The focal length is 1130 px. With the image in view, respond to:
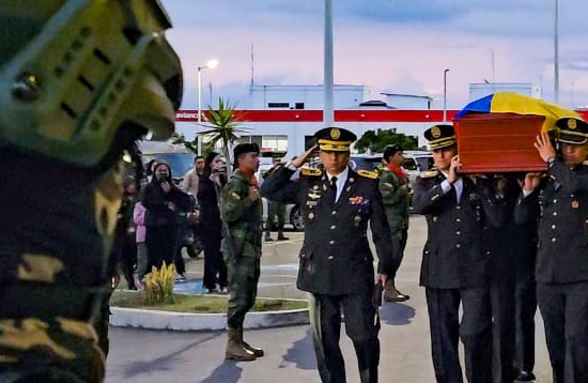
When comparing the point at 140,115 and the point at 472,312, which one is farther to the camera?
the point at 472,312

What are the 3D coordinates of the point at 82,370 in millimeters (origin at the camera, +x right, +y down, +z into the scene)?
(-219, 186, 1182)

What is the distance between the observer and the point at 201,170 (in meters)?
15.3

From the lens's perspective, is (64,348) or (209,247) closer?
(64,348)

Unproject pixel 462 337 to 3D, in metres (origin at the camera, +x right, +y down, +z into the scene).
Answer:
(1.18, 1.02, 7.82)

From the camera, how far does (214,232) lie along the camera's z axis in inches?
587

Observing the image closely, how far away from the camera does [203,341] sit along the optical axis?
10.6 m

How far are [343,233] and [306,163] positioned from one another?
1.12m

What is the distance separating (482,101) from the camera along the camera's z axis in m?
8.60

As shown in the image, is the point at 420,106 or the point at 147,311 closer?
the point at 147,311

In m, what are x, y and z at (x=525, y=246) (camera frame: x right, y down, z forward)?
(1.73, 0.41, 8.36)

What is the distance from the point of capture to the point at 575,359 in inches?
285

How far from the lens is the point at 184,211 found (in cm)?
1454

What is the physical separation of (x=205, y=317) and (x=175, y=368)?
215cm

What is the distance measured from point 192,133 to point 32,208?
3510 cm

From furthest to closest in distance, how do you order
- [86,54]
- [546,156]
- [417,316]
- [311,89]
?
[311,89] > [417,316] > [546,156] > [86,54]

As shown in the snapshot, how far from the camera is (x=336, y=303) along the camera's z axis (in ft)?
25.1

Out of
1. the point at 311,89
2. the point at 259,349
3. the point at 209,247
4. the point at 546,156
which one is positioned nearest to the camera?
the point at 546,156

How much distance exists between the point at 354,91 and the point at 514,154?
55.6 m

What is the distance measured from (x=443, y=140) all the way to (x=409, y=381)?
1878 mm

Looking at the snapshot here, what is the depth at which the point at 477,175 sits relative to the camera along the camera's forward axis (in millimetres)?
8264

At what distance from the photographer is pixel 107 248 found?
1.22 metres

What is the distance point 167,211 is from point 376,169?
20.2ft
